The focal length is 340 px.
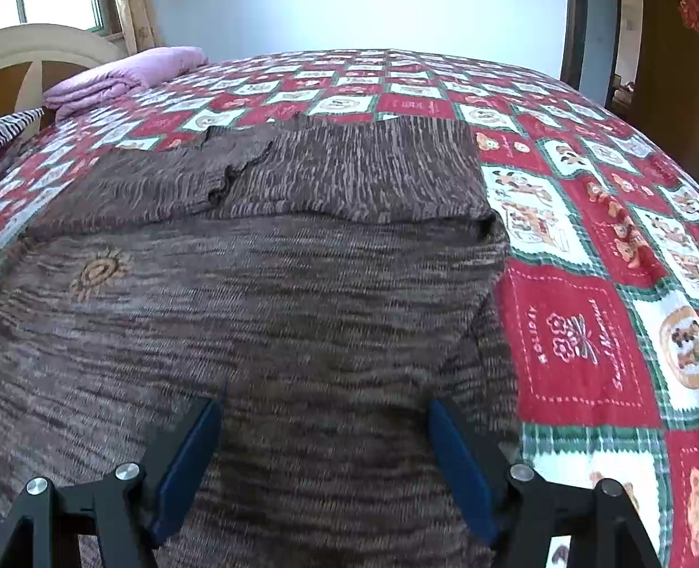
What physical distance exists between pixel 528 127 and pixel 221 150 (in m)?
0.37

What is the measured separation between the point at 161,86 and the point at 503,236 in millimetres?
1140

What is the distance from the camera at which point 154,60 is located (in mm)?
846

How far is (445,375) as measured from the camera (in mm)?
122

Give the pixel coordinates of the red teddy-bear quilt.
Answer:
(625, 318)

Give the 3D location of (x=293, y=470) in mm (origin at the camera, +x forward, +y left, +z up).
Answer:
(101, 18, -62)

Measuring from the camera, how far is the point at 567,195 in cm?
24.8

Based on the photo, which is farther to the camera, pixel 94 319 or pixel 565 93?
pixel 565 93

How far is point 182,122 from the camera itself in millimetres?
429

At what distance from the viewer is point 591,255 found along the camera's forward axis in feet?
0.61

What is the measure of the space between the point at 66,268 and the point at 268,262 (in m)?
0.17

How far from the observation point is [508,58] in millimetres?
1631

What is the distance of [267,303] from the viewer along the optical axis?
155 millimetres

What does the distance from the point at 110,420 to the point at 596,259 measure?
11.34 inches

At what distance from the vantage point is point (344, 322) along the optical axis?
144 mm

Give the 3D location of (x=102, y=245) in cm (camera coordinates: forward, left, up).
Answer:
(21.0, 18.7, 3.4)

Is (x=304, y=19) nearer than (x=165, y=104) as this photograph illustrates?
No

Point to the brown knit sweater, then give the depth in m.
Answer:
(296, 318), 0.147 m

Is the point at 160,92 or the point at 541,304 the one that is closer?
the point at 541,304
